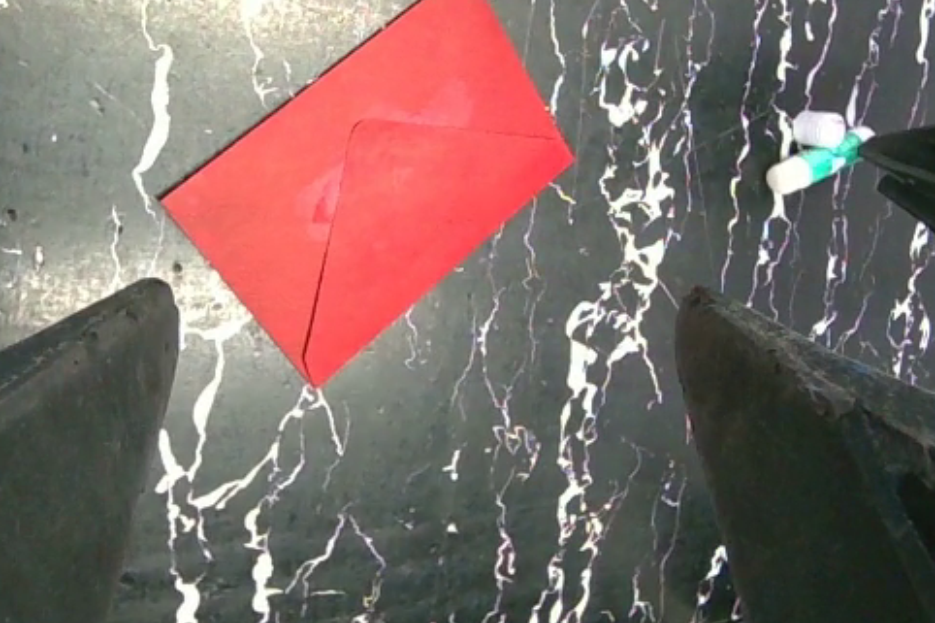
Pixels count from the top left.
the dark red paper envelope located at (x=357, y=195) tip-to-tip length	0.16 m
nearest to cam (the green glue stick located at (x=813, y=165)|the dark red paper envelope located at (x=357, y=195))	The dark red paper envelope
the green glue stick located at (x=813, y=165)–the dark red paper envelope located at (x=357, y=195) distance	0.27 m
